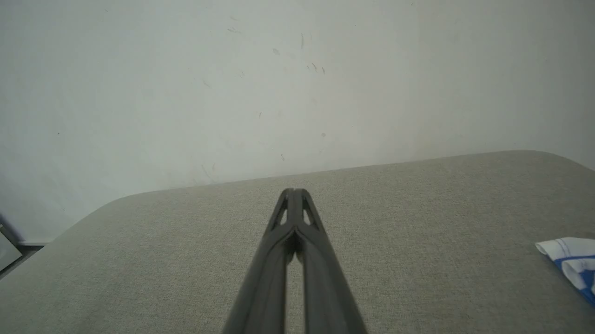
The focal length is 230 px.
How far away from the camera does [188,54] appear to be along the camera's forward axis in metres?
0.56

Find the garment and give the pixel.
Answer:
(571, 259)

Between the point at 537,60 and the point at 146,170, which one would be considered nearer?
the point at 537,60

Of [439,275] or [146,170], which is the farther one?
[146,170]

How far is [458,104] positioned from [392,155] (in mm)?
176

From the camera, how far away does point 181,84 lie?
0.60 metres

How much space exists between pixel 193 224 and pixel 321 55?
16.74 inches

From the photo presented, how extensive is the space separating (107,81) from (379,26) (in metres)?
0.73

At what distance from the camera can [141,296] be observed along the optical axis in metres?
0.27

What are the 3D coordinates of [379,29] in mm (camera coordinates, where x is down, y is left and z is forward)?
(-274, -168, 455)

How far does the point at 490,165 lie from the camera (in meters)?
0.37

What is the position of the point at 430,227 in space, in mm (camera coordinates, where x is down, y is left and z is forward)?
(74, -161, 270)

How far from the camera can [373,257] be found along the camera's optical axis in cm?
25.0

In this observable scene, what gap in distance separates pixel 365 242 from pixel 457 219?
11.6cm

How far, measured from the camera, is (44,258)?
419mm

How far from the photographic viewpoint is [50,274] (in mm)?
362

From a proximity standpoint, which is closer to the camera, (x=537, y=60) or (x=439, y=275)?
(x=439, y=275)

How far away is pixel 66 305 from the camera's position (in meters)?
0.29
